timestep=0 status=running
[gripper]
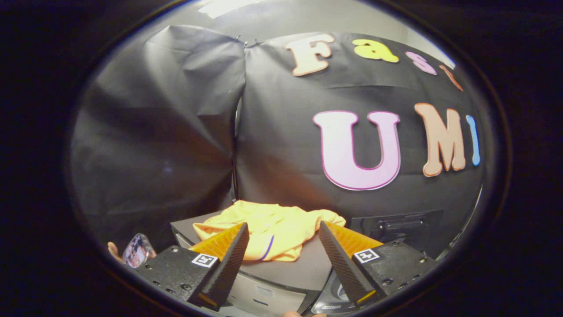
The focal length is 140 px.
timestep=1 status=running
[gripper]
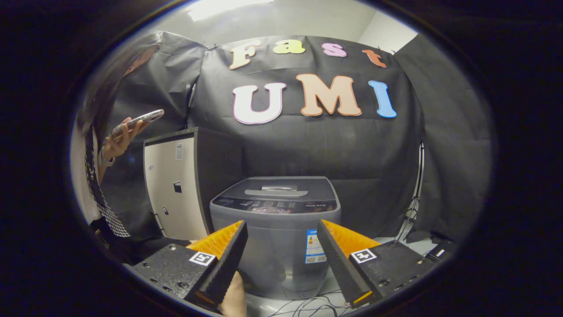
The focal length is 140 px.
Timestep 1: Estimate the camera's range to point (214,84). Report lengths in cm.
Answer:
I'd estimate 68.8 centimetres.
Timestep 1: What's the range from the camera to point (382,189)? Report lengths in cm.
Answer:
Roughly 70.9 centimetres from the viewpoint.
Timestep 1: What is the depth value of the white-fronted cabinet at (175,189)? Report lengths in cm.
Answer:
It's about 39.4 centimetres away.
